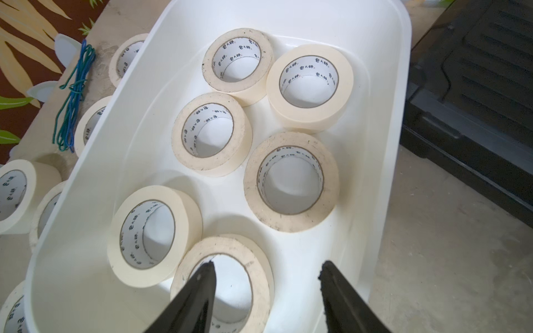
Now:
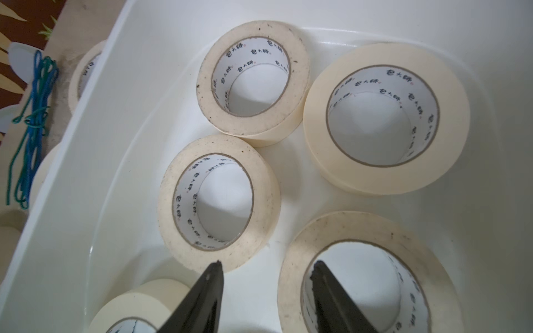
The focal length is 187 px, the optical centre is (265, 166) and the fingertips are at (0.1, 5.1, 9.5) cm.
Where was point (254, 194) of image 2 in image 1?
[234, 124]
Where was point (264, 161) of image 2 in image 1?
[242, 108]
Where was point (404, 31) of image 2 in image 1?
[327, 38]
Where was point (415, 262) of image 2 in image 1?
[318, 154]
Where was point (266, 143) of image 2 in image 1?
[245, 103]
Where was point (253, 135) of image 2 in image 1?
[236, 92]
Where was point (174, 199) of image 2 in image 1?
[183, 131]
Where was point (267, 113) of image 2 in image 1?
[245, 80]
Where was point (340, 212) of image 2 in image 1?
[282, 132]
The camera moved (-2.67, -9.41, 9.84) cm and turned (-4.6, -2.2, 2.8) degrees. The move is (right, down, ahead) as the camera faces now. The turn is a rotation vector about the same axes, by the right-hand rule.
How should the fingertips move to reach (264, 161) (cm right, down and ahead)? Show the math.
Match in image 1: (242, 108)
Lens distortion: small, but non-square pixels can throw off triangulation
Depth ≈ 16.2 cm
Right of the camera = (x − centre x) × depth ÷ focal length = (264 − 265) × 16.2 ÷ 187 = -0.1 cm
Down from the camera = (y − centre y) × depth ÷ focal length = (161 − 166) × 16.2 ÷ 187 = -0.4 cm
From the fingertips = (right, down, depth) − fingertips = (-0.1, -0.4, 16.2) − (0.1, 5.1, 9.5) = (-0.2, -5.5, 6.7) cm
Is that point where the fingertips would close? no
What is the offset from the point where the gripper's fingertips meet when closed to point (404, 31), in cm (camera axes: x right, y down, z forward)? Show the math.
Match in image 1: (327, 38)
Lens distortion: small
Corrected for the turn = (327, 38) rotated by (4.6, 2.2, -2.8) degrees = (332, 9)
Parallax in x = 332 − 404 = -72 px
Pixels from centre = 332 − 265 = 67 px
Depth = (focal length × move right − pixels from centre × move ahead) ÷ parallax = (187 × (-2.67) − 67 × 9.84) ÷ (-72) = (-499.29 − 659.28) ÷ (-72) = -1158.57 ÷ (-72) = 16.1 cm
Right of the camera ≈ 12.1 cm
Down from the camera ≈ -10.8 cm
From the fingertips = (right, down, depth) − fingertips = (12.1, -10.8, 16.1) − (0.1, 5.1, 9.5) = (12.0, -15.9, 6.6) cm
Is that point where the fingertips would close? no
